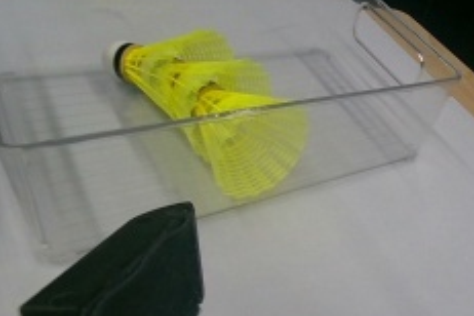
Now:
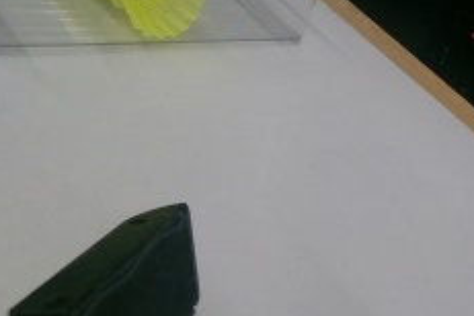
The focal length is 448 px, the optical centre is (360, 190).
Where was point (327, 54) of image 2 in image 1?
[448, 171]
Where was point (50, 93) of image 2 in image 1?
out of view
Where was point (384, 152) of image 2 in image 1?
out of view
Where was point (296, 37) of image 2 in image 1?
[412, 155]
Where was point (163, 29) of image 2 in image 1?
[259, 188]
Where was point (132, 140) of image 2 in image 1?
out of view
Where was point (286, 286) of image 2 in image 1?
out of view
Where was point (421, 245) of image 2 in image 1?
out of view
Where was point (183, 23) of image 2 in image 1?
[283, 176]
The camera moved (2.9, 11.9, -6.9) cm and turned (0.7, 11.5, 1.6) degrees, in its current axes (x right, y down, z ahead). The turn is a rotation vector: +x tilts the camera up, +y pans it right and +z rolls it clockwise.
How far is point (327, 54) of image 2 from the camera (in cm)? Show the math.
Match in image 1: (448, 171)
Lens distortion: small
Without the rotation = (448, 171) rotated by (-0.7, -11.5, -1.6) degrees = (356, 176)
Shift in y = 176 − 54 = 122 px
Pixels from centre = 176 − 190 = -14 px
Depth = (focal length × move down − pixels from centre × move ahead) ÷ shift = (448 × 11.9 − (-14) × (-6.9)) ÷ 122 = (5331.2 − 96.6) ÷ 122 = 5234.6 ÷ 122 = 42.9 cm
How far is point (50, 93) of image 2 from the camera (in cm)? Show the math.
Match in image 1: out of view, so can't triangulate
Estimated depth ≈ 24.9 cm
